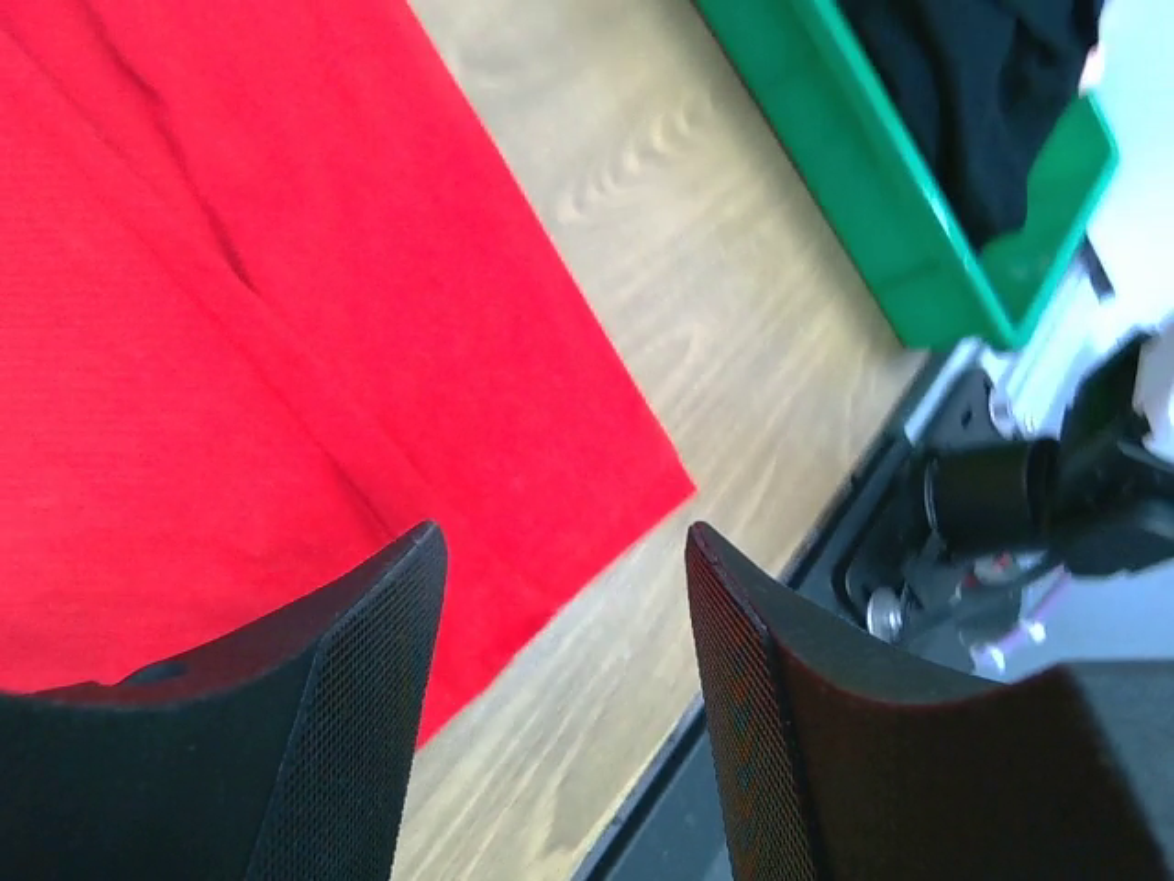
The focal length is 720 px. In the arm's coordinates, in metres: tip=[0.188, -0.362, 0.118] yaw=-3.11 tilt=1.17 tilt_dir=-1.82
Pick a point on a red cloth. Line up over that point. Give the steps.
Red cloth: at (299, 331)
Where the gripper would land: (398, 562)
Error right in the picture ≈ -0.037 m
Error up in the picture ≈ 0.072 m
Picture right, in the arm's axes = (cos(yaw), sin(yaw)) = (cos(-3.11), sin(-3.11)) = (-1.000, -0.032)
Picture up, in the arm's axes = (-sin(yaw), cos(yaw)) = (0.032, -1.000)
Move = error right × picture right + error up × picture up = -0.037 × (-1.000, -0.032) + 0.072 × (0.032, -1.000) = (0.039, -0.071) m
New position = tip + move = (0.188, -0.362) + (0.039, -0.071) = (0.227, -0.433) m
Distance to move = √(0.039² + (-0.071)²) = 0.081 m
Lined up before the move (within 0.02 m)? 0.081 ≥ 0.02, so no
